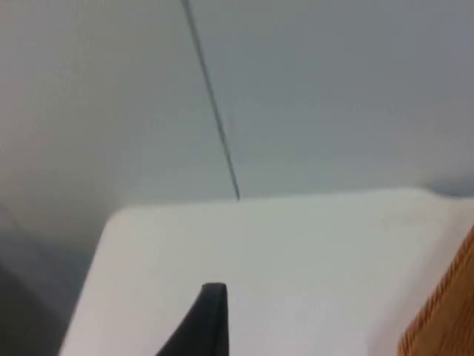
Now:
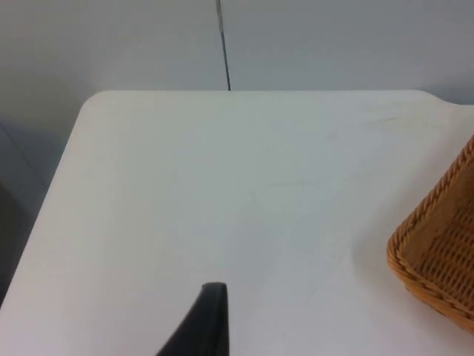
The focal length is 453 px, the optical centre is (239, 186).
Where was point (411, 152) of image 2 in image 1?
[414, 246]
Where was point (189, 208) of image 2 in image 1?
hidden
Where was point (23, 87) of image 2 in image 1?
[54, 210]
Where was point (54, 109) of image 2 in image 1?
[82, 226]
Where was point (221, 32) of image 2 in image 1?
[227, 152]
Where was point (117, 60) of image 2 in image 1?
[137, 181]
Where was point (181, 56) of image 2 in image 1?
[194, 174]
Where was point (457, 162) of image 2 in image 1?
[455, 262]
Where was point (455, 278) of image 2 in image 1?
out of view
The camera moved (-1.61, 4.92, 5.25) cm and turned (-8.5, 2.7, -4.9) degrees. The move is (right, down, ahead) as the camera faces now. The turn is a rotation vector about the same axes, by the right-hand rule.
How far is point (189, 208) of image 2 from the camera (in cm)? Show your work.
In image 1: hidden, so can't triangulate
Estimated depth ≈ 55.2 cm
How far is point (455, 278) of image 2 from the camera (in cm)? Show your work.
In image 1: out of view, so can't triangulate
Estimated depth ≈ 46.6 cm
